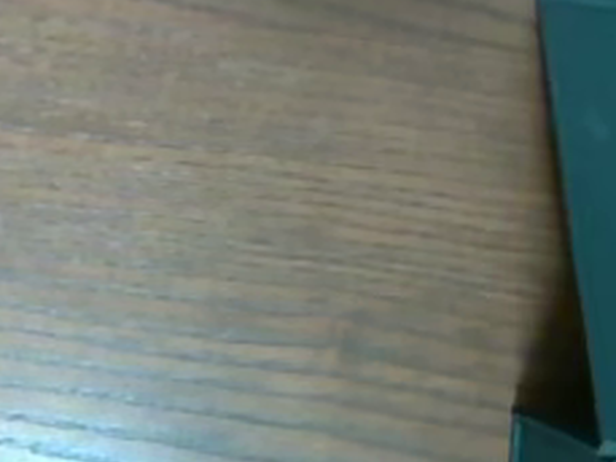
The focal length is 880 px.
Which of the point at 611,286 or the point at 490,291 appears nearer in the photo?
the point at 611,286

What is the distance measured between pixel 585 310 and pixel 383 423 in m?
0.095

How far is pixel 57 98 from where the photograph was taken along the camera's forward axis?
32.9 cm

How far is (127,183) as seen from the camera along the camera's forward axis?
13.01 inches

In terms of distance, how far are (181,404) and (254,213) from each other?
0.254ft

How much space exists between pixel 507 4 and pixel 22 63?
0.188 meters

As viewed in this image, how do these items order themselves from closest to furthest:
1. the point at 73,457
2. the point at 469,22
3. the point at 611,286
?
the point at 611,286
the point at 73,457
the point at 469,22

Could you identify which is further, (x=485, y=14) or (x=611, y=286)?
(x=485, y=14)

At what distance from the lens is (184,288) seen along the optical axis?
1.087 ft

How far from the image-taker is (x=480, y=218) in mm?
344

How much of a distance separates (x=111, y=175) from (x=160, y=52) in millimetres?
50

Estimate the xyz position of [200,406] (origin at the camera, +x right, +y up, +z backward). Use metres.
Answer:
(-0.041, -0.067, -0.330)

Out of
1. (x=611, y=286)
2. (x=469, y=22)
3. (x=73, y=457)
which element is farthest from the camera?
(x=469, y=22)

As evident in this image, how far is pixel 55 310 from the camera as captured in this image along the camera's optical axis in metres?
0.326

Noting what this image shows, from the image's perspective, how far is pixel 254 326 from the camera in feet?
1.094

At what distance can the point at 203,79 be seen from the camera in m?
0.335

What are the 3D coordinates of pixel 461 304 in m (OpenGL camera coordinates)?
(0.060, -0.029, -0.342)

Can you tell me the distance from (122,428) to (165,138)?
11.1 cm

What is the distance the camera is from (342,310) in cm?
33.7

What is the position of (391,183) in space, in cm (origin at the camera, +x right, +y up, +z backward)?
(3.2, 1.8, -34.1)

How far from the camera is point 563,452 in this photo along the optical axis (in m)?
0.300

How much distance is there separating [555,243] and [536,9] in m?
0.093
